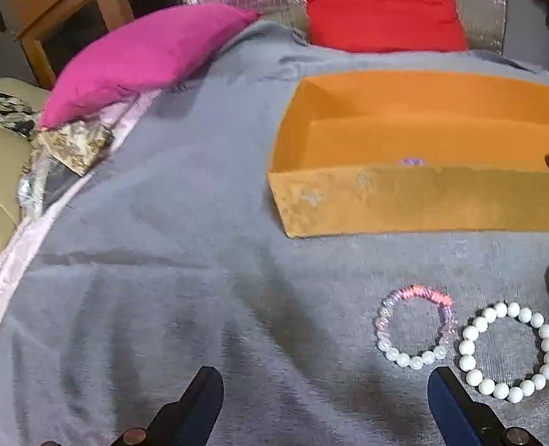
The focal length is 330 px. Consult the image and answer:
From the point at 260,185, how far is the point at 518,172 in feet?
0.752

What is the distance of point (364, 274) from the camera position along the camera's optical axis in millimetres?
212

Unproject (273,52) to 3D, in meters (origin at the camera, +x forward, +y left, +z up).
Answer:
(0.569, 0.013, 0.334)

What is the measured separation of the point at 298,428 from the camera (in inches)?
6.00

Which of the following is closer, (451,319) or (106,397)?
(451,319)

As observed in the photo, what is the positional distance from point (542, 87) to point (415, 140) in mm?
193

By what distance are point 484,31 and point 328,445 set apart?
112.6 cm

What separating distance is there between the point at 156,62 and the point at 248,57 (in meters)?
0.195

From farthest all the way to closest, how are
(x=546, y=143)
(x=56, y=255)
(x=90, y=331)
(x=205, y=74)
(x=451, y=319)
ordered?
(x=205, y=74), (x=56, y=255), (x=546, y=143), (x=90, y=331), (x=451, y=319)

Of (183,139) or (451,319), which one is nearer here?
(451,319)

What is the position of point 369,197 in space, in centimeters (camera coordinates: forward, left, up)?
(21.1, -6.3, 1.8)

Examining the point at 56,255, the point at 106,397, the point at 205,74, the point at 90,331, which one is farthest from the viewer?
the point at 205,74

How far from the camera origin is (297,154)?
1.015ft

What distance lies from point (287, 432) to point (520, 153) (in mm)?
342

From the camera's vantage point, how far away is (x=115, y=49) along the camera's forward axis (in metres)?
0.473

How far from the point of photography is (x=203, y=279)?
0.818 feet

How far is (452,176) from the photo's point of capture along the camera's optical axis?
184 millimetres

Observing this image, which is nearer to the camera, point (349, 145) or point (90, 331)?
point (90, 331)

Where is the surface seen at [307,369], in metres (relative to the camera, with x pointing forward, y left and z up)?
(0.175, -0.018, -0.086)

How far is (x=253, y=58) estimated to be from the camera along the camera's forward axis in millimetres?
563

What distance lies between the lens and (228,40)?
0.567 metres

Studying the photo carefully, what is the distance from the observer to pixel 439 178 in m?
0.188

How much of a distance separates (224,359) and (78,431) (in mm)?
145
